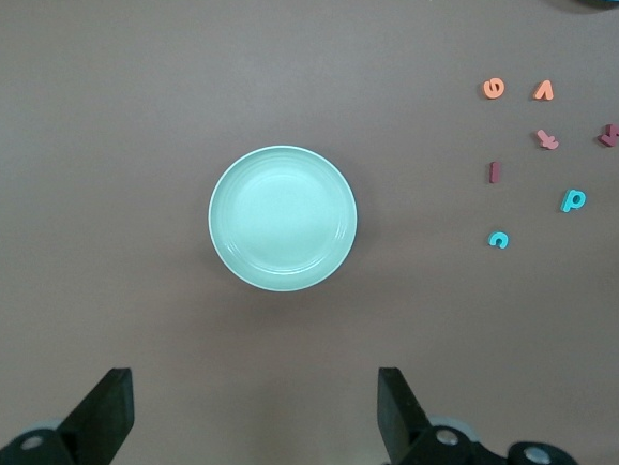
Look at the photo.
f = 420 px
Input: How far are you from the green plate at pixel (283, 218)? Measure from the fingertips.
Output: 411 millimeters
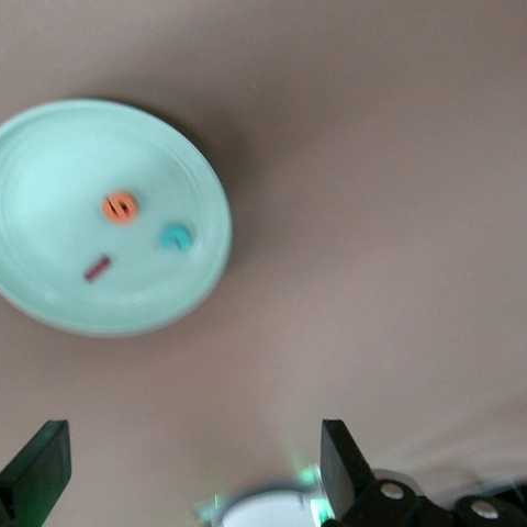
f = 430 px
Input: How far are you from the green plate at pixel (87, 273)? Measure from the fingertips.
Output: 233 millimeters
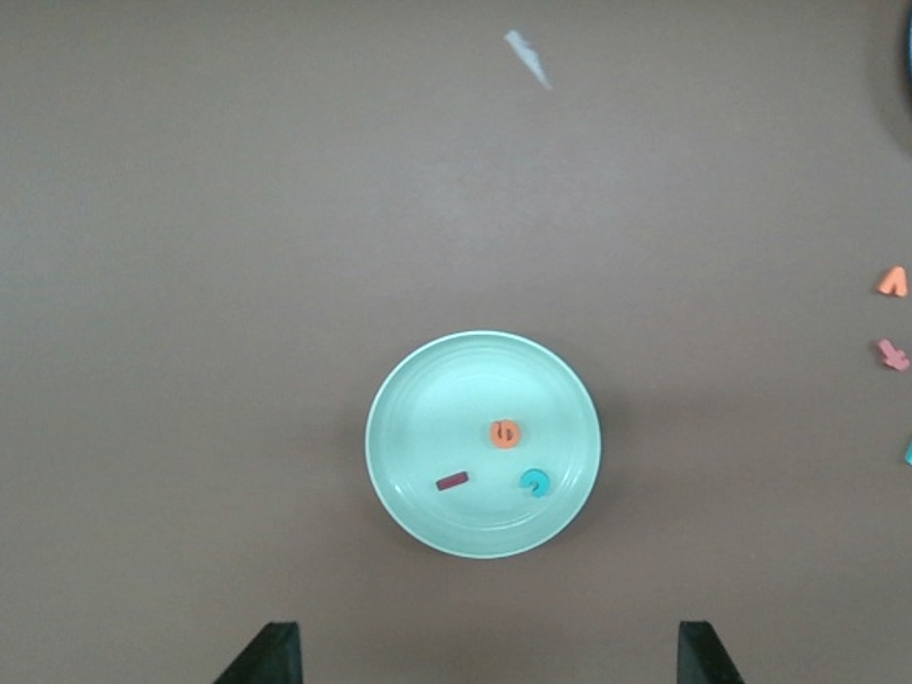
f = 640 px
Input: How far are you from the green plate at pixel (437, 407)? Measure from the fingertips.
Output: 396 millimeters
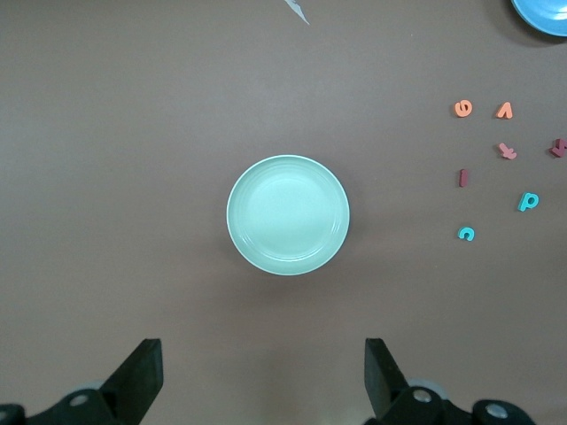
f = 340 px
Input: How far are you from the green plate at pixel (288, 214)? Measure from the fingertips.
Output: 411 millimeters
